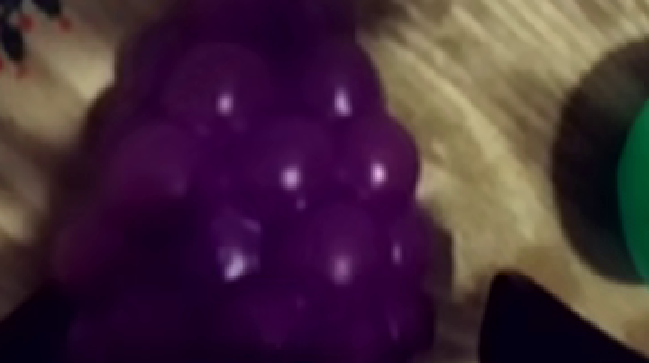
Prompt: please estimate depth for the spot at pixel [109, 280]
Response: 104 mm from the camera.

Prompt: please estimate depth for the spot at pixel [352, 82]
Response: 115 mm from the camera.

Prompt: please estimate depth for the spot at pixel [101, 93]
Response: 142 mm from the camera.

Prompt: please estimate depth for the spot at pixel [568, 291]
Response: 175 mm from the camera.

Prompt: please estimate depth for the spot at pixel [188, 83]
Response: 111 mm from the camera.

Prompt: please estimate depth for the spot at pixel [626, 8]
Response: 164 mm from the camera.

